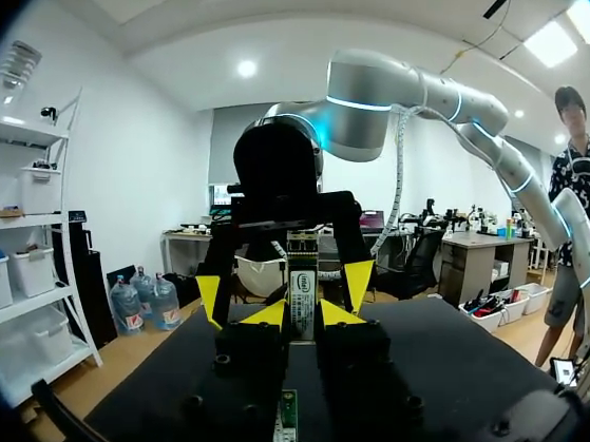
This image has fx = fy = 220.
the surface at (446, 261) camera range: 1.64 metres.
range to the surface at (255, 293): 1.67 metres.
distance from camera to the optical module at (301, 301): 0.10 metres.
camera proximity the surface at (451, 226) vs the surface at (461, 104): The surface at (461, 104).
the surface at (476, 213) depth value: 2.16 metres.
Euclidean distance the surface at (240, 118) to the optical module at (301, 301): 3.47 metres.
